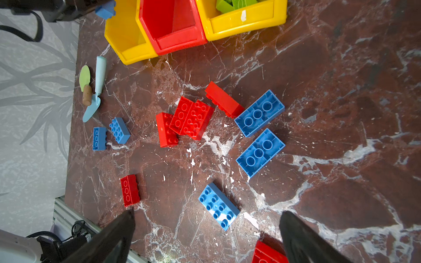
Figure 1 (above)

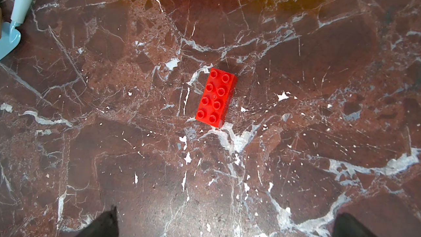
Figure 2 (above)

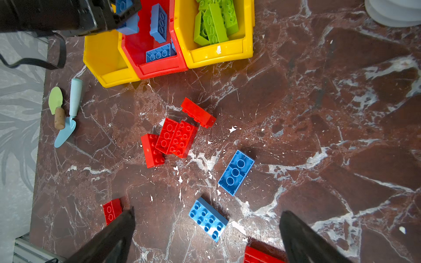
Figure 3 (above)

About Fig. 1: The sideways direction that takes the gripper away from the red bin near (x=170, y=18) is right.
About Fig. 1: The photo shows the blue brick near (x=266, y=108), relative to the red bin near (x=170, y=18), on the right.
